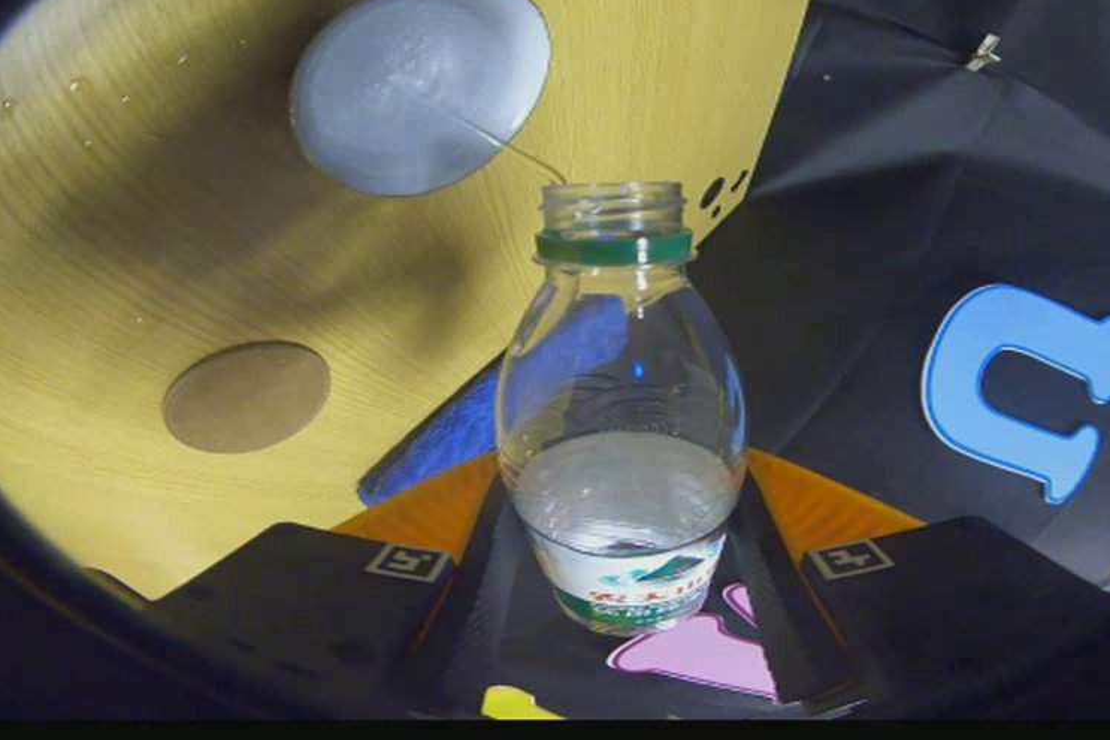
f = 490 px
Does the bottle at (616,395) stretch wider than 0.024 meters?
Yes
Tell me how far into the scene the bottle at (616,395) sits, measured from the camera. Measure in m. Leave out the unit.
0.101
